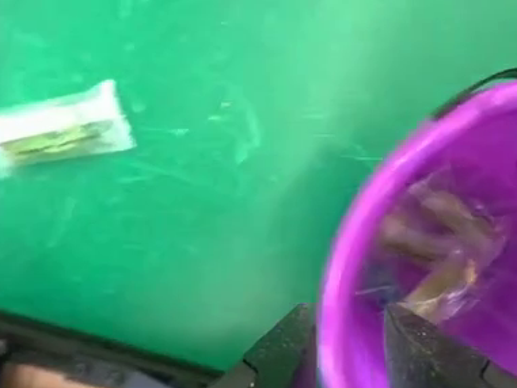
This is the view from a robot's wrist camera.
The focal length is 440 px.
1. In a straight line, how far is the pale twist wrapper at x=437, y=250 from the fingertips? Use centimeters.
16.7 centimeters
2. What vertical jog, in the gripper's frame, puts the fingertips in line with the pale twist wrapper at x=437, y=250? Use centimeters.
down by 3.6 centimeters
